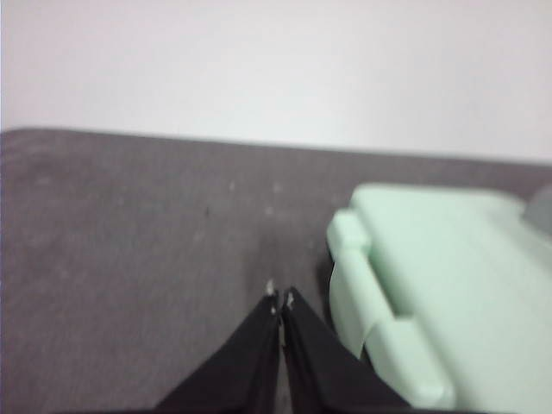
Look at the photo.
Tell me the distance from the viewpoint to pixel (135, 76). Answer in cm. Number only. 64.4
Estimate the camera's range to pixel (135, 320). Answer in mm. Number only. 303
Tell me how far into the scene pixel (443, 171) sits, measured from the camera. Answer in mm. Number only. 696
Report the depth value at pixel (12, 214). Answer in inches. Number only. 16.4
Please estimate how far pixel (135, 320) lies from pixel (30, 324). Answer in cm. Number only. 7.3
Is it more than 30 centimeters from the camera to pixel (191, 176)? yes
